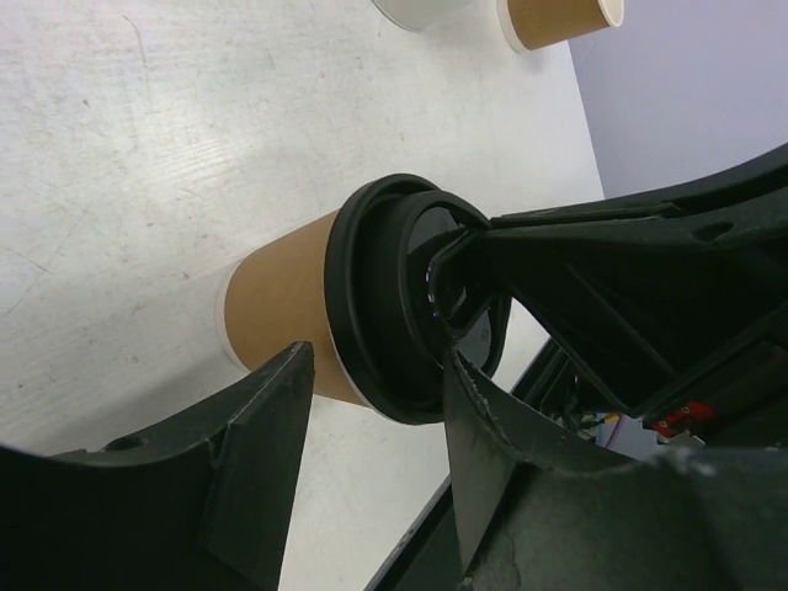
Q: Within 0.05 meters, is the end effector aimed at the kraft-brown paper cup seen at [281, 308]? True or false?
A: true
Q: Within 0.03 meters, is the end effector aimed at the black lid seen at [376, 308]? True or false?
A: true
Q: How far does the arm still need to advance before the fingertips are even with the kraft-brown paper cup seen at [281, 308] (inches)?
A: 1.0 inches
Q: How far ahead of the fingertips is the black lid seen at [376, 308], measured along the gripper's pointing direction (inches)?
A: 0.3 inches
